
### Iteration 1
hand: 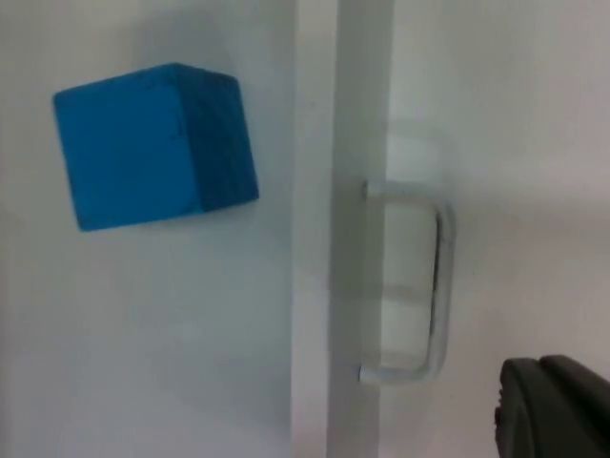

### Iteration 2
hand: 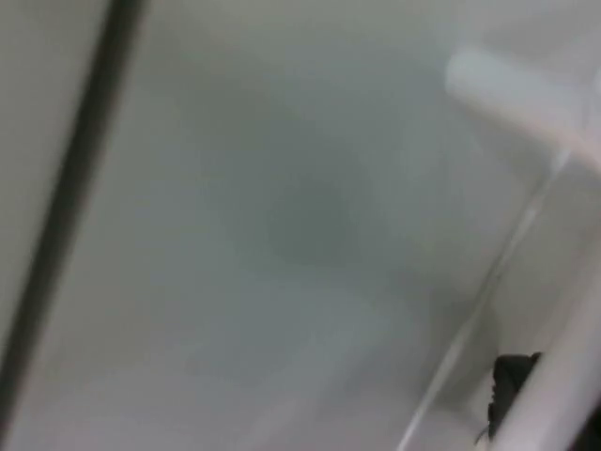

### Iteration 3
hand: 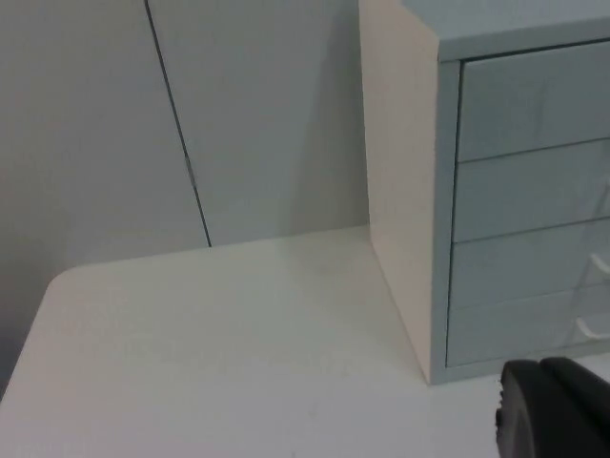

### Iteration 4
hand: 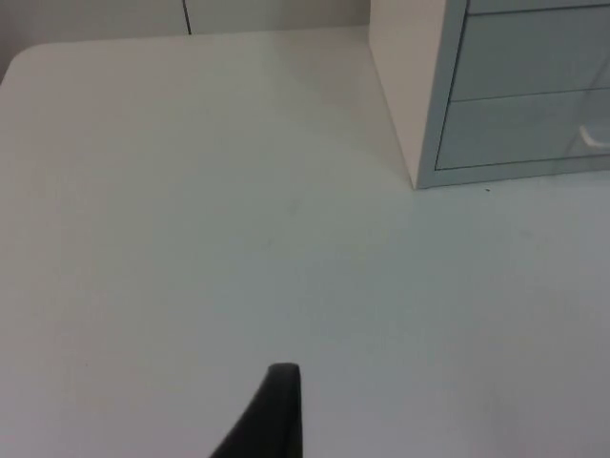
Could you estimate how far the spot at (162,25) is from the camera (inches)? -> 28.9 in
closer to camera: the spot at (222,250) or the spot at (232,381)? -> the spot at (232,381)
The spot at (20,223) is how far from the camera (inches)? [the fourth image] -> 21.2 in
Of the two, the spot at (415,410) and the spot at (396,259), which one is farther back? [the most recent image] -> the spot at (396,259)
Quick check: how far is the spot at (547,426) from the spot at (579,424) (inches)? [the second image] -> 0.2 in
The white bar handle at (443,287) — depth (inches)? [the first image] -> 8.6 in
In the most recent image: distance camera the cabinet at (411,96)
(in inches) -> 20.9 in
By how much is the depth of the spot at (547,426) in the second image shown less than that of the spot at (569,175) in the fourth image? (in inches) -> 18.6 in
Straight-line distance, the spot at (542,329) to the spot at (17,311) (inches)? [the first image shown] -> 10.1 in
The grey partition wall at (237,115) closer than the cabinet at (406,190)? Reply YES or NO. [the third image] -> NO
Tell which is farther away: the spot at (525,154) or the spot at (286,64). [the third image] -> the spot at (286,64)
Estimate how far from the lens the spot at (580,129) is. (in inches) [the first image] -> 7.6 in
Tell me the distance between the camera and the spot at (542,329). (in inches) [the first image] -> 8.1 in
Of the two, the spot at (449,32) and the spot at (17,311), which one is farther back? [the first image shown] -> the spot at (17,311)
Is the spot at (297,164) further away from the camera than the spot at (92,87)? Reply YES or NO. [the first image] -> NO
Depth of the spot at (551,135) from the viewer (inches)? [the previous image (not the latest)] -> 16.6 in
